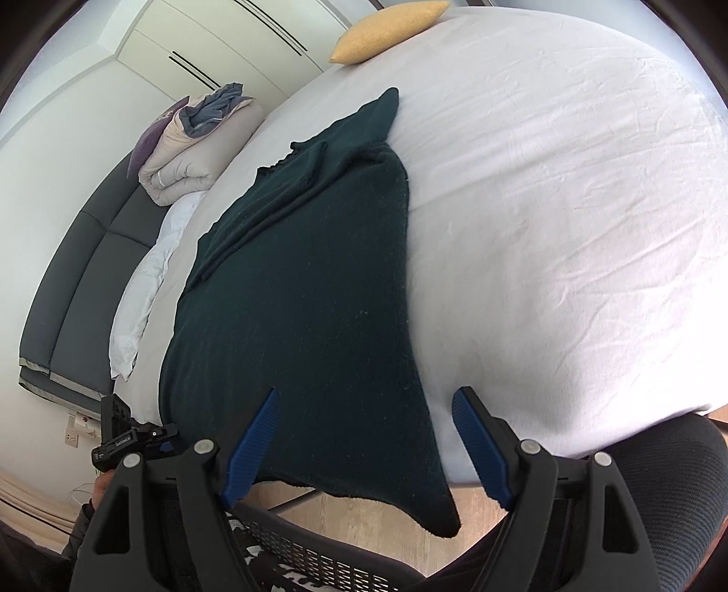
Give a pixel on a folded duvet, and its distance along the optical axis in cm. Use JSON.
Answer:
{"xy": [195, 150], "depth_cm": 102.5}

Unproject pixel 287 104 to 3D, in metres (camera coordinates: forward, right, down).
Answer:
(1.113, -0.411, -1.097)

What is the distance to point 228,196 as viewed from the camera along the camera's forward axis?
2.204ft

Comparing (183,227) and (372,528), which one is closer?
(372,528)

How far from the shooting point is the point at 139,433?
0.22 m

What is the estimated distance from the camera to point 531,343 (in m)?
0.10

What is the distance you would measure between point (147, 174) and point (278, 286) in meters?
1.70

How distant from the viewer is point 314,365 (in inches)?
6.84

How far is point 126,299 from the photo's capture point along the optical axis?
2.984ft

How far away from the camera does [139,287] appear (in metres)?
0.92

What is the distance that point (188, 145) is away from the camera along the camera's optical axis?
990 mm

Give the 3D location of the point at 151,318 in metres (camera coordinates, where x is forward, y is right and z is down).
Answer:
(0.778, -0.756, 0.010)

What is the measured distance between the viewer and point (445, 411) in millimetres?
120

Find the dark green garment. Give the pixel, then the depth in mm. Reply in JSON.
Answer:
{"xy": [309, 296], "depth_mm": 201}

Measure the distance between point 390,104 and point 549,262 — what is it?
29.4 cm

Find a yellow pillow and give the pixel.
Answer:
(391, 29)

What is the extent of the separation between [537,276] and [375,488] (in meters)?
0.13

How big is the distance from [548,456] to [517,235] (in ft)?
0.35

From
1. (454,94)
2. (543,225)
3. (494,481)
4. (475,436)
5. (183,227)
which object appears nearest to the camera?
(494,481)

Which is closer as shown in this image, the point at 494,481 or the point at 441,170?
the point at 494,481

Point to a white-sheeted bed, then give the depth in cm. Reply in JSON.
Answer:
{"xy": [569, 228], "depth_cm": 10.9}
